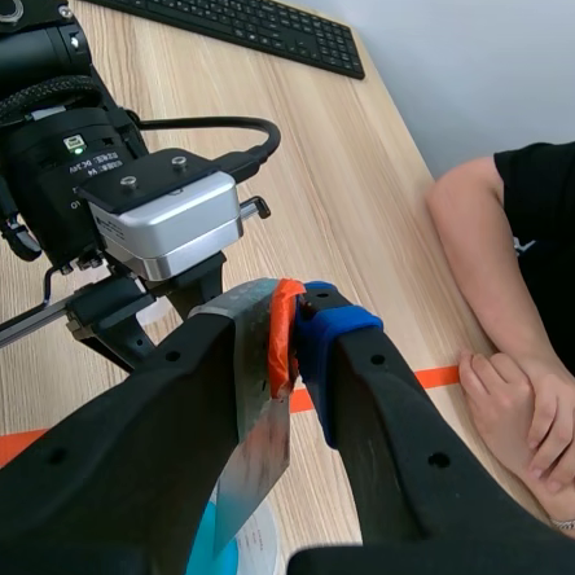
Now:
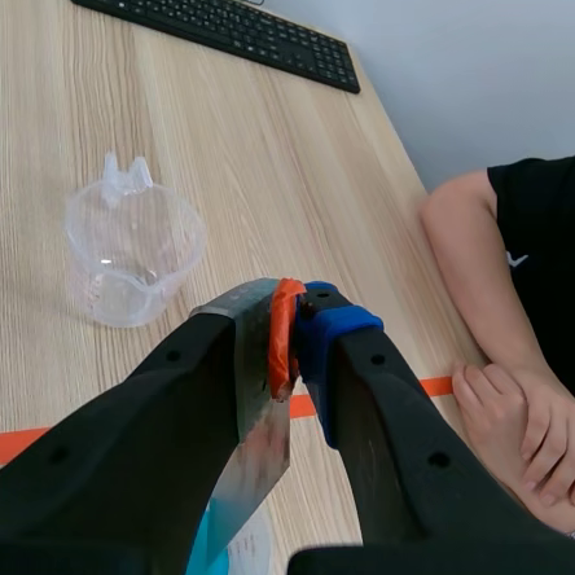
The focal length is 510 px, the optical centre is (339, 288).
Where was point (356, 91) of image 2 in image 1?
[361, 77]
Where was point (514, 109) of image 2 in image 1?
[522, 90]
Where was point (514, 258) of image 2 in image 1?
[522, 243]
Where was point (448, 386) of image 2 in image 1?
[455, 375]
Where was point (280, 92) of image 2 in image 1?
[283, 81]
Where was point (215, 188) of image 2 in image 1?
hidden
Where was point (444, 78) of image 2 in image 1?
[450, 60]
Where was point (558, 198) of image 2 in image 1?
[566, 184]
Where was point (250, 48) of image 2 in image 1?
[252, 37]
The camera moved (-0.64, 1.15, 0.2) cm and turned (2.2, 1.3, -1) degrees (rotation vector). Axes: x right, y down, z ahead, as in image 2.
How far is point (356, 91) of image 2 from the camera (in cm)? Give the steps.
In image 1: (361, 77)
Lens distortion: small
Corrected for the turn = (361, 77) rotated by (-2.2, -1.3, 1) degrees = (353, 100)
Parallax in y = 100 - 91 = 9 px, too small to triangulate
Depth by eye ~ 80.2 cm
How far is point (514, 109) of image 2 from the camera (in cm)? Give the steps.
In image 1: (522, 90)
Lens distortion: small
Corrected for the turn = (522, 90) rotated by (-2.2, -1.3, 1) degrees = (510, 117)
Parallax in y = 117 - 109 = 8 px, too small to triangulate
Depth by eye ~ 84.1 cm
